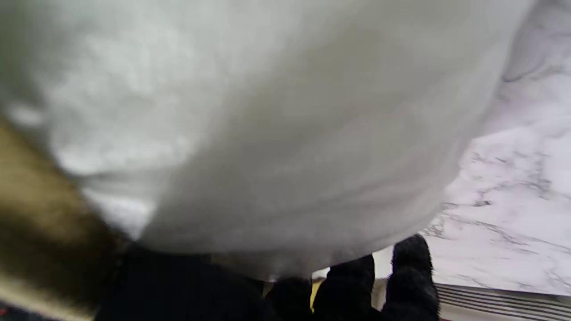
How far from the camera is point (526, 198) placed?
0.18 meters

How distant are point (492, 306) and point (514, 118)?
1.379ft

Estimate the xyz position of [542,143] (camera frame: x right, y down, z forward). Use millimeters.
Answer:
(154, -16, 140)

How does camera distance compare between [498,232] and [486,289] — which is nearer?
[498,232]

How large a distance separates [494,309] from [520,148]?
393 millimetres

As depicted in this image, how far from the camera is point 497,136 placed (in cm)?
14.5

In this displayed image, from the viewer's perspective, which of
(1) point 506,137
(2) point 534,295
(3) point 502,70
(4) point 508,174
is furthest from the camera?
(2) point 534,295

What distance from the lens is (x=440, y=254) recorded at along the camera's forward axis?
0.33 meters

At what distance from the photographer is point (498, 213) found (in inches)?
8.30

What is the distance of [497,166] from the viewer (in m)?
0.17

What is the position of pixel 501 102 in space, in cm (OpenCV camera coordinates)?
(11.7, -3.6, 12.7)

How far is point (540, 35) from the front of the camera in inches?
3.87

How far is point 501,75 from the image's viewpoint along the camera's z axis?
0.370ft

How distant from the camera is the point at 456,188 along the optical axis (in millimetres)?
199

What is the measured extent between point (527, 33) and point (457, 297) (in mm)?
486

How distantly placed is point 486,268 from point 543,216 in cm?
16.9

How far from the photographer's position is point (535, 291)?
1.125ft

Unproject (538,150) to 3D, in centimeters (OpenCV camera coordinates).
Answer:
(15.6, -1.2, 14.5)

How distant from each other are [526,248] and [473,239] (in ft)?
0.15

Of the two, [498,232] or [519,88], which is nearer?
[519,88]

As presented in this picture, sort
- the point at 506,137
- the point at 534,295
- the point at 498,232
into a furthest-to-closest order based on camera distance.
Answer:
the point at 534,295 → the point at 498,232 → the point at 506,137

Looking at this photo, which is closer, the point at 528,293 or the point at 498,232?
the point at 498,232

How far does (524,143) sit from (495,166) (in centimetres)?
2.6
